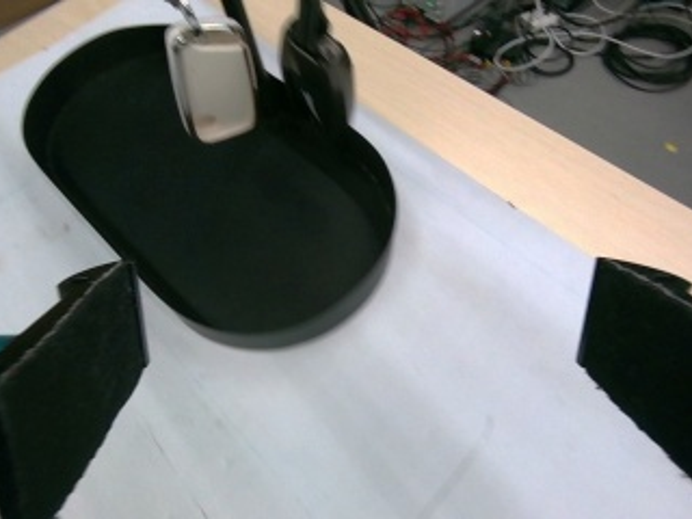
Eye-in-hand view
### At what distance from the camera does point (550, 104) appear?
approximately 1173 mm

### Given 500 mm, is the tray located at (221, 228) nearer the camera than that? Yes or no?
yes

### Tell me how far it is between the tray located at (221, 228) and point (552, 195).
approximately 217 mm

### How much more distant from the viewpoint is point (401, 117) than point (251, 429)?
approximately 120 mm

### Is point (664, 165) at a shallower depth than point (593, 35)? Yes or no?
yes

